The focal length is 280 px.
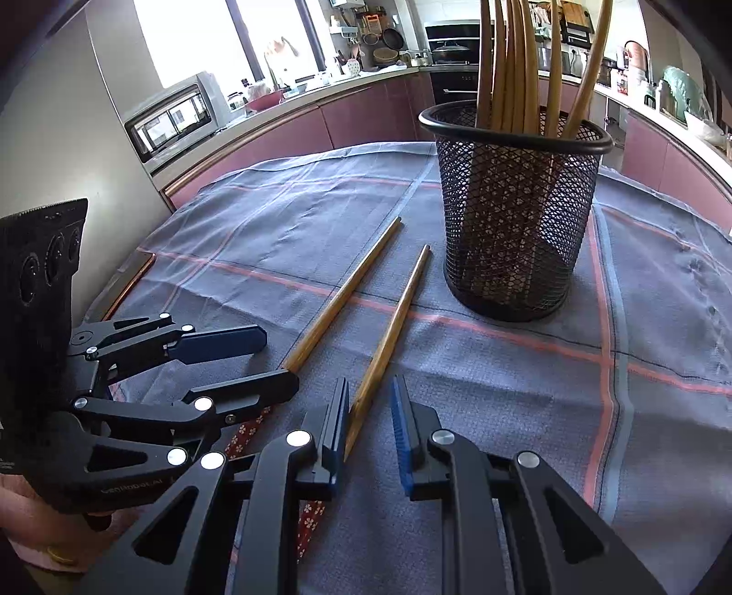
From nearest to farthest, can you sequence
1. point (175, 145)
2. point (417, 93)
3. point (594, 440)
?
point (594, 440)
point (175, 145)
point (417, 93)

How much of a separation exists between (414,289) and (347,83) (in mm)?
1349

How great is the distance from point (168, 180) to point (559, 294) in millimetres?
786

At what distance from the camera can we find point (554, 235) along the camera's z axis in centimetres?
9.5

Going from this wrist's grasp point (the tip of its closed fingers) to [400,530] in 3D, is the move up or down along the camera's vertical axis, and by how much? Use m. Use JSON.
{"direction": "down", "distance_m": 0.047}

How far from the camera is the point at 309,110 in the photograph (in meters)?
0.848

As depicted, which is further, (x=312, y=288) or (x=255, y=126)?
(x=255, y=126)

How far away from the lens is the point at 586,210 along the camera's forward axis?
88mm

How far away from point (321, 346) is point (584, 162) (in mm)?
154

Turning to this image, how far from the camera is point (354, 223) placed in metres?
0.227

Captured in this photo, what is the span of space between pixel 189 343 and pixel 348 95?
4.519 ft

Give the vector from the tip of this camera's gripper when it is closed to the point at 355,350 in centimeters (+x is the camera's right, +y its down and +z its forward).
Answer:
(-0.7, -1.9, 1.9)

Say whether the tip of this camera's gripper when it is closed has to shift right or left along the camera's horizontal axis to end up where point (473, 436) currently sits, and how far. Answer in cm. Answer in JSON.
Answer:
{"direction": "right", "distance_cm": 4.3}

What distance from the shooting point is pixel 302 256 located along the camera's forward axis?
21.4 centimetres

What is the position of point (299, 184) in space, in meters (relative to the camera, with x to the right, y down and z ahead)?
(-0.085, -0.165, 0.314)

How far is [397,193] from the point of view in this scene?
244mm

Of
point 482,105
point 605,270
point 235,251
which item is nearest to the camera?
point 482,105

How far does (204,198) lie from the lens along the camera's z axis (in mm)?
390

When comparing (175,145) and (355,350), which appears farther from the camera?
(175,145)

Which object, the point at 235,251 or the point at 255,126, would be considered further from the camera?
the point at 255,126

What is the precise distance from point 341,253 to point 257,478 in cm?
17.0

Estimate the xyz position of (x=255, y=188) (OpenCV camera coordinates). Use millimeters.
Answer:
(-162, -187, 353)

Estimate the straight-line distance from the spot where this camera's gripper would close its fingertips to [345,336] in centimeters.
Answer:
4.0

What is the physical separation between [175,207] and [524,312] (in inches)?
29.79

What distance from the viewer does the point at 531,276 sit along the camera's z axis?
0.375 feet

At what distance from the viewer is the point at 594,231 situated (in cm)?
15.5

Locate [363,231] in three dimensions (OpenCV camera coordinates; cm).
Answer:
(-0.4, -6.9, 21.7)
